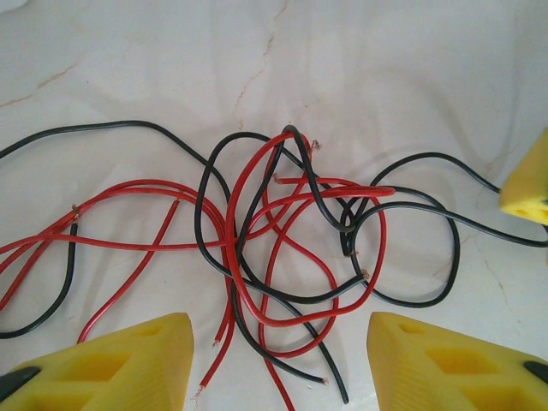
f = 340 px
What is the distance between the camera and point (342, 14)?
9.0 inches from the camera.
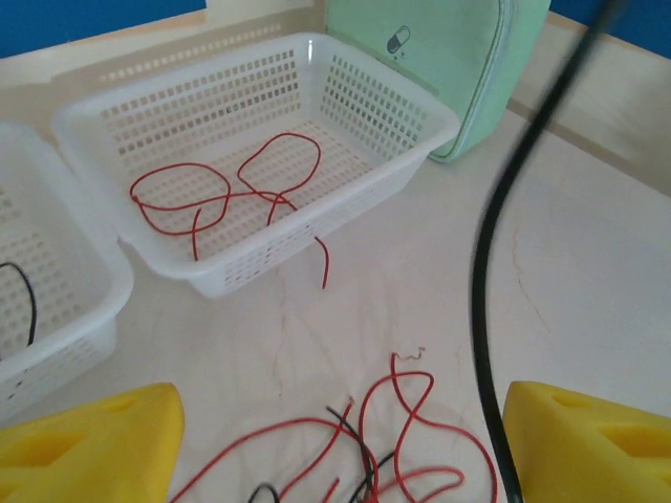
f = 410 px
What is the distance between the camera and point (220, 135)?
20.6 inches from the camera.
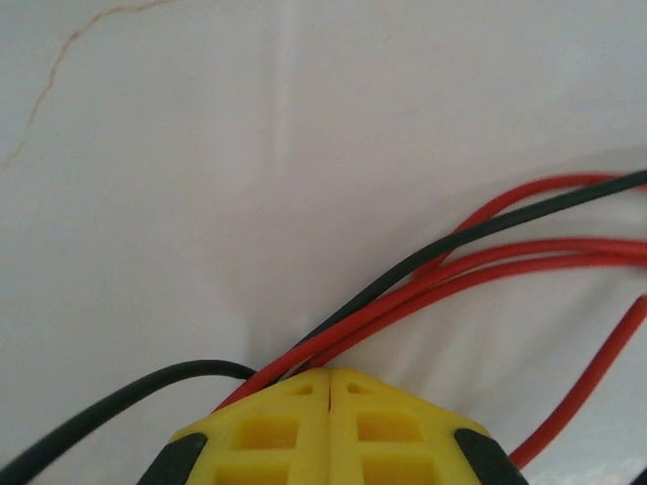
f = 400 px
What is the distance between the camera and point (436, 187)?
3.7 inches from the camera.
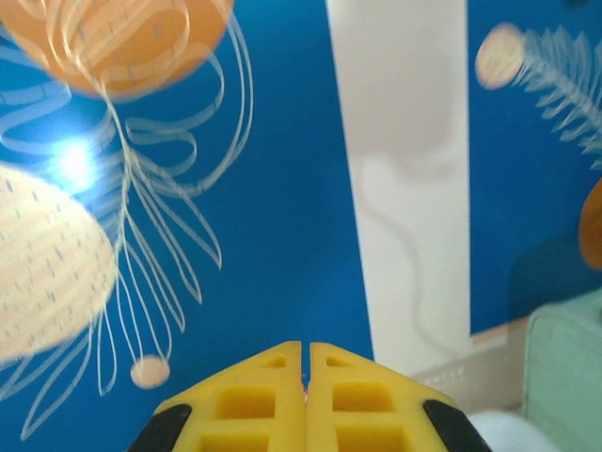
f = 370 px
What is the distance between the camera and point (497, 190)?
15.1 inches from the camera.
